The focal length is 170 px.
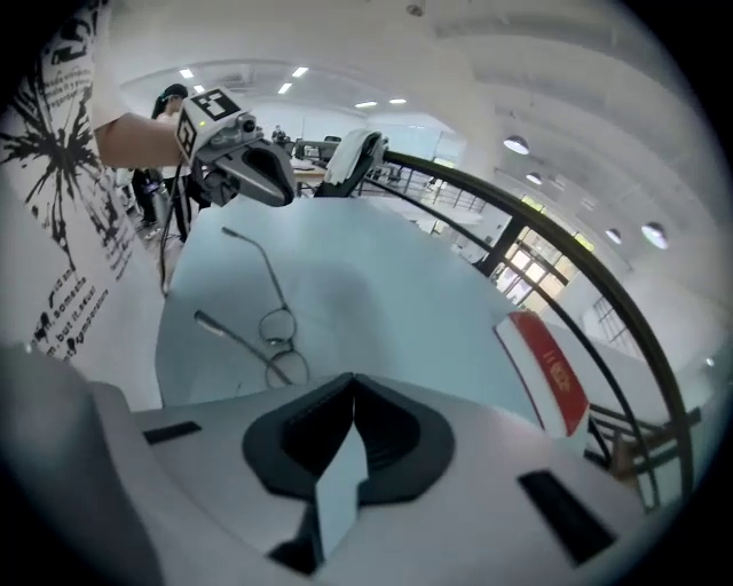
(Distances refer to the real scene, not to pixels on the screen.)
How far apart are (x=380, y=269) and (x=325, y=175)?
113.1 centimetres

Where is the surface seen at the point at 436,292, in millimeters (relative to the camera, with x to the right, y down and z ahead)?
(188, 1, 397)

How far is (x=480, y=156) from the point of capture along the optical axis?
382.0cm

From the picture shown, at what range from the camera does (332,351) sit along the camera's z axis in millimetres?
242

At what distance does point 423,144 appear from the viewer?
171.41 inches

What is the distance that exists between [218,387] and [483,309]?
0.554m

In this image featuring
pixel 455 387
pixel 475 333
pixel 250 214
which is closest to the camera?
pixel 455 387

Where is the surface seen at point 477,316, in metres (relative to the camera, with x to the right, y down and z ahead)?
(0.282, 0.059, 0.365)

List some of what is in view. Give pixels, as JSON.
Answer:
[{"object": "dark metal railing", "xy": [589, 266]}]

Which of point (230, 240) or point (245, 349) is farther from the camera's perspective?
point (230, 240)

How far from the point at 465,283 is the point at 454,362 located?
285mm

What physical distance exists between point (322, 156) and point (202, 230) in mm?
3109

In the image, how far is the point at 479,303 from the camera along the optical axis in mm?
402

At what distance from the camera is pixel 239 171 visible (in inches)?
6.12

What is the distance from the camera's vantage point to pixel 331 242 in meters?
0.463

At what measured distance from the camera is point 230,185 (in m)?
0.169

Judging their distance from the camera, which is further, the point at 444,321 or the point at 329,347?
the point at 444,321

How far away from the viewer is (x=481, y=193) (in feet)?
1.964
